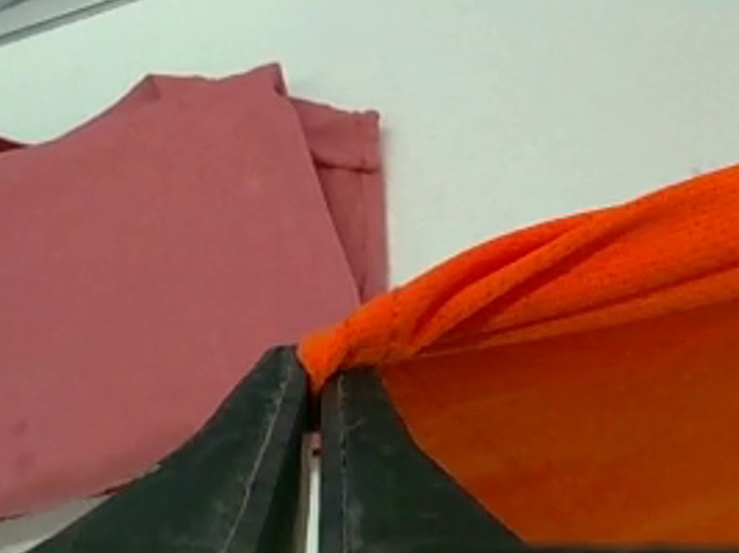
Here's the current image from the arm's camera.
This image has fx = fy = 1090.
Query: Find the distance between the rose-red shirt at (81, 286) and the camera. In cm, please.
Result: 56.2 centimeters
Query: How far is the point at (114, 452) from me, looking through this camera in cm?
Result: 51.6 centimeters
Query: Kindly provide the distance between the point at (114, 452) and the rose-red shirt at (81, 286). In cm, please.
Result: 9.6 centimeters
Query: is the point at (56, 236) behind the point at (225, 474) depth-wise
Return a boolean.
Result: true
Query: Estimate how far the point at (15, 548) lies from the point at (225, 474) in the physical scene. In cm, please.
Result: 50.8 centimeters
